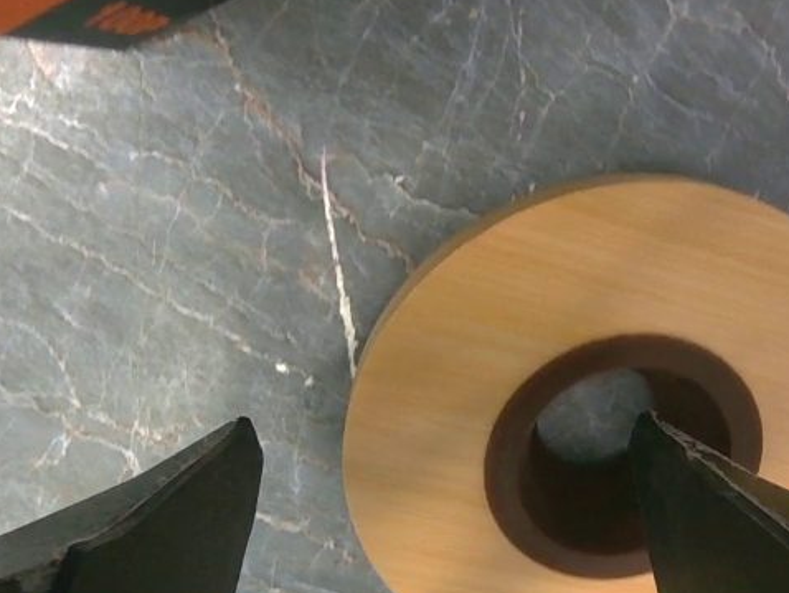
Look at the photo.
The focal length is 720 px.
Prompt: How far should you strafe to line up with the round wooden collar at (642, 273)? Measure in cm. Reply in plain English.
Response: For the round wooden collar at (642, 273): 3.8 cm to the right.

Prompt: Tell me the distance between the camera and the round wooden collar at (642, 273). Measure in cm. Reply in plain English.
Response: About 13.6 cm from the camera.

